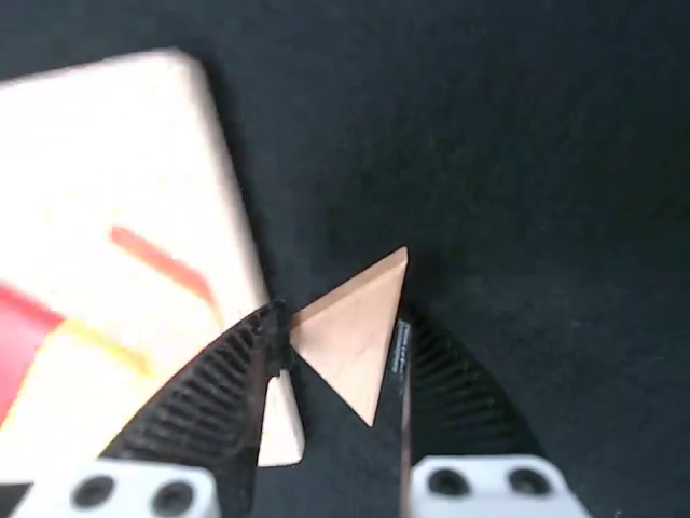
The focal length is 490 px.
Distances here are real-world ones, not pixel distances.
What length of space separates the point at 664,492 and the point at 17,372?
226mm

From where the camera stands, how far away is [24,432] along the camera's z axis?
17.4 centimetres

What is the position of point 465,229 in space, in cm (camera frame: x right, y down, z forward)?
(3.5, -0.5, 13.4)

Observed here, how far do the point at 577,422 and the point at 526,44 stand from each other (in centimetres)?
11.9

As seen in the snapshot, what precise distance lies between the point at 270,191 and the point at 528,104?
69 millimetres

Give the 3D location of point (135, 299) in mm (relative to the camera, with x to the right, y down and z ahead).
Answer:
(-61, 15, 147)

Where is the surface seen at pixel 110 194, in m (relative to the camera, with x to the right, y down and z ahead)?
(-0.062, -0.015, 0.133)

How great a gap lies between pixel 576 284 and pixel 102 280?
137mm

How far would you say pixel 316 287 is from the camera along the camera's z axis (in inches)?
5.68

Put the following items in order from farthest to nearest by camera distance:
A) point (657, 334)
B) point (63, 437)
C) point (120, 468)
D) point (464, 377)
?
point (63, 437), point (657, 334), point (464, 377), point (120, 468)

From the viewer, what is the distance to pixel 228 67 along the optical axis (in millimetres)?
119

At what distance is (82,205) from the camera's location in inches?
5.33

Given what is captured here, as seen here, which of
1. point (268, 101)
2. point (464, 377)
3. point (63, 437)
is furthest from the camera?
point (63, 437)

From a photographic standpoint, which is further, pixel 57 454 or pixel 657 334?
pixel 57 454

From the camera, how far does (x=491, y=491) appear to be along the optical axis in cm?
7.5

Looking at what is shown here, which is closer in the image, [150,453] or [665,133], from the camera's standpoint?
[150,453]

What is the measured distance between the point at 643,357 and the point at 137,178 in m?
0.156

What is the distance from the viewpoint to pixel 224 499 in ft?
0.254

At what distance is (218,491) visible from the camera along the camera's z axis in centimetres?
7.7

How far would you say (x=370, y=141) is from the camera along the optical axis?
0.125 metres

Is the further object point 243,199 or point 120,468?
point 243,199

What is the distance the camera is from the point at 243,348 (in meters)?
0.110
